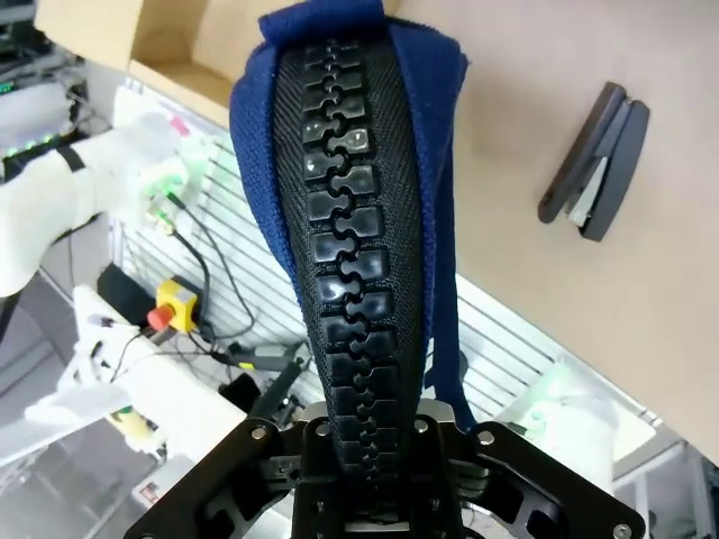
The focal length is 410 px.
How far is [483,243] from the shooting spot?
1.111 feet

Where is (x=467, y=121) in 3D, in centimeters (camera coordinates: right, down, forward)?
(8.5, -12.3, 29.5)

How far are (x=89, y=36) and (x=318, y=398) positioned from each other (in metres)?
0.674

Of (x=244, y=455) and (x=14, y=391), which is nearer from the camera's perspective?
(x=244, y=455)

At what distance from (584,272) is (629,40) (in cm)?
19.5

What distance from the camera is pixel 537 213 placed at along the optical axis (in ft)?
1.010

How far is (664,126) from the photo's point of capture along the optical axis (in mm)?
231

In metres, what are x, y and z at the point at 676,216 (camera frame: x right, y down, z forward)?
(0.258, -0.051, 0.257)

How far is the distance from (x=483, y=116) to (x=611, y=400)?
0.461 metres

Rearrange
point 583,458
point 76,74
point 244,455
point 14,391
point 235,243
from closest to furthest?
point 244,455 < point 583,458 < point 235,243 < point 76,74 < point 14,391

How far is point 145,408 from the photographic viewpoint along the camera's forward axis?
870mm

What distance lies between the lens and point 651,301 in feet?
0.978

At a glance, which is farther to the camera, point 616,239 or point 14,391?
point 14,391

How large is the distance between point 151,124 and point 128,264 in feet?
1.198

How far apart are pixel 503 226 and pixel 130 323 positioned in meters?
0.736

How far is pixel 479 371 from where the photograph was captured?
578mm

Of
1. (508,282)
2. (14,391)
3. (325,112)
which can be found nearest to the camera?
(325,112)

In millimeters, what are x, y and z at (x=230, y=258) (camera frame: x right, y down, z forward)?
(-215, -35, 664)

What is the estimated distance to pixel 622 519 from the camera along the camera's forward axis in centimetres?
6.6

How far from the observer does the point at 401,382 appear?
0.073m

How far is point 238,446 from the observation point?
0.096 meters

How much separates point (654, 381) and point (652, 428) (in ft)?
0.870

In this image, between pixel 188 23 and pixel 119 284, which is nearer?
pixel 188 23
